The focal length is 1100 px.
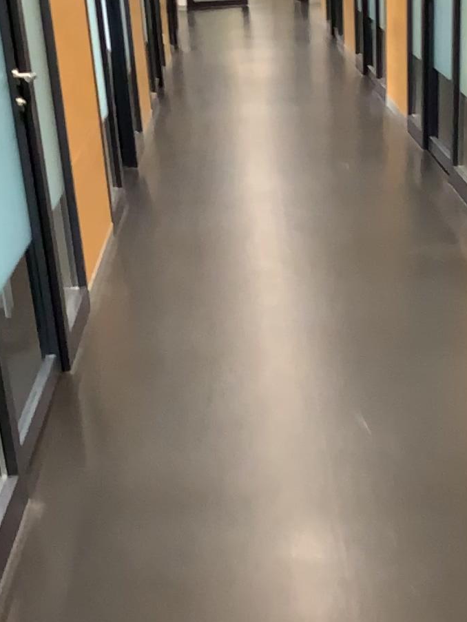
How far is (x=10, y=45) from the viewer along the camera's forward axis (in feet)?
11.8

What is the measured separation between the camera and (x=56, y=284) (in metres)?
4.07

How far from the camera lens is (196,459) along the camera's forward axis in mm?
3183

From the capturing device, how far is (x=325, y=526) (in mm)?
2786

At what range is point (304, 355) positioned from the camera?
12.7ft

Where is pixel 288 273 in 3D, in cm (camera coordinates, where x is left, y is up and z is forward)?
(-24, 16, 472)

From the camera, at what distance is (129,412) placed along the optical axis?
3519 millimetres

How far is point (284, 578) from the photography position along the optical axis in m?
2.58

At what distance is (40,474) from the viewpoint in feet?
10.4

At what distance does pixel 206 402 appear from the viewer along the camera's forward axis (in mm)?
3552
